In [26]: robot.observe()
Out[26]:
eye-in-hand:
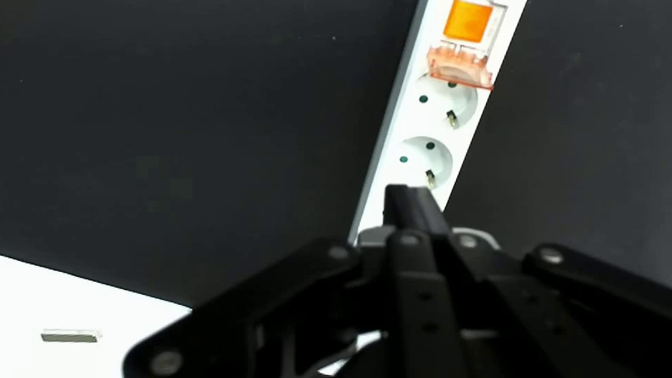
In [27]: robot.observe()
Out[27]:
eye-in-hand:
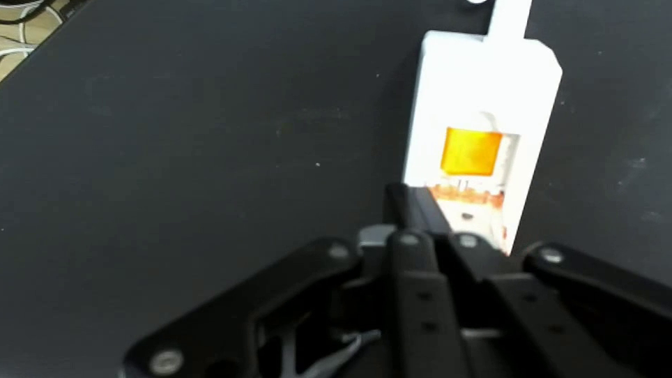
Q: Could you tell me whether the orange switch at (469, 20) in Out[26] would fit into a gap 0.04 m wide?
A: Yes.
